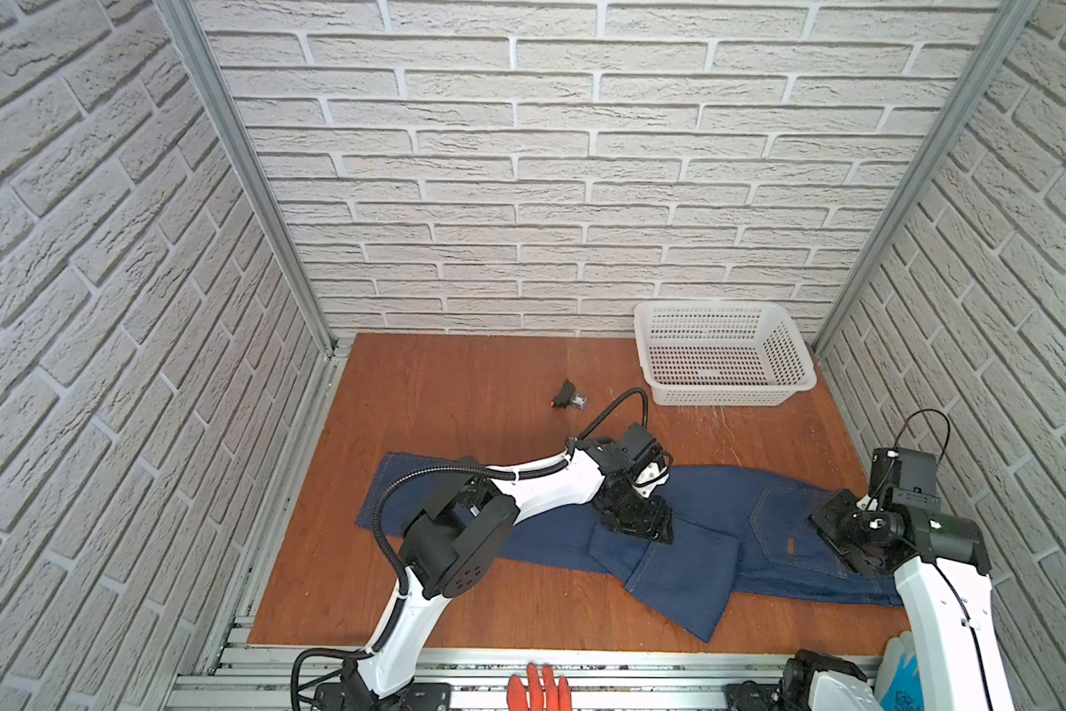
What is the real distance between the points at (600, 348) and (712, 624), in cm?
65.3
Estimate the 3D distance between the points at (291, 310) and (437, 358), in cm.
32.7
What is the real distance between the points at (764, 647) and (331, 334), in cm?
112.0
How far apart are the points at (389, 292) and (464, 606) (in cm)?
70.2
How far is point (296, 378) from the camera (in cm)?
114.4
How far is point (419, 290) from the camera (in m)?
1.172
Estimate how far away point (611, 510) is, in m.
0.810
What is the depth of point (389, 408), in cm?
112.9
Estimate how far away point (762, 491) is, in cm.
96.2
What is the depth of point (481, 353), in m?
1.234
